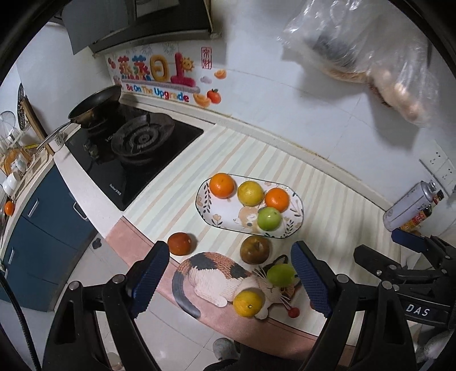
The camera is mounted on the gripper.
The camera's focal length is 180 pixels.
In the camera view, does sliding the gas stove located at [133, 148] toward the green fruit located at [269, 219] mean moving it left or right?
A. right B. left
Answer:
A
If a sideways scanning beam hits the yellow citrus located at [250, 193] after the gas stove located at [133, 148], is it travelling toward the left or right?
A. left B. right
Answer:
B
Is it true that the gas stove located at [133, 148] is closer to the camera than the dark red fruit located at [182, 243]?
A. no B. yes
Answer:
A
